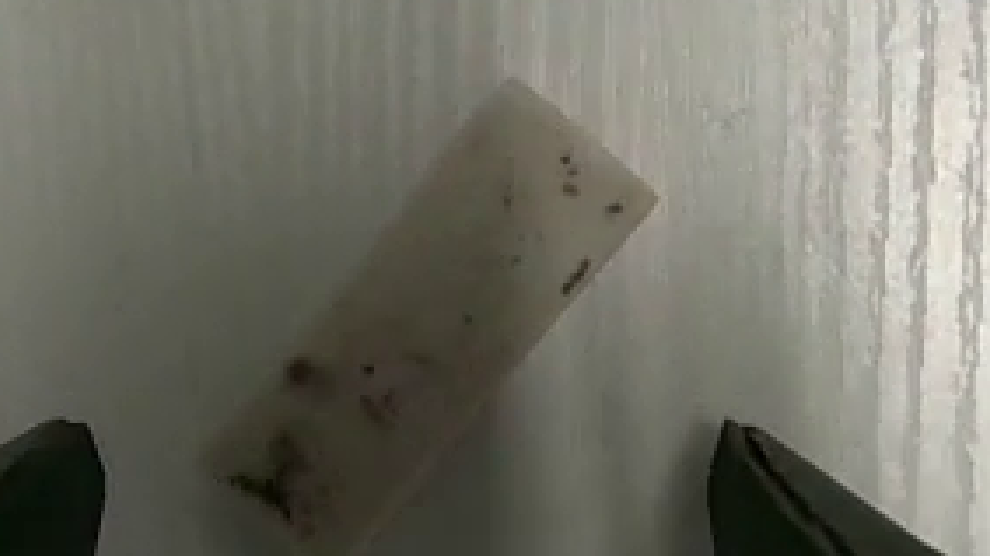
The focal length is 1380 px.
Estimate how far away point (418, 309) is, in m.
0.144
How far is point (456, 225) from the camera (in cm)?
14.3
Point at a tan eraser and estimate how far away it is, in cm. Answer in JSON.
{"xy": [522, 211], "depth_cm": 14.2}
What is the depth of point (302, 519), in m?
0.146
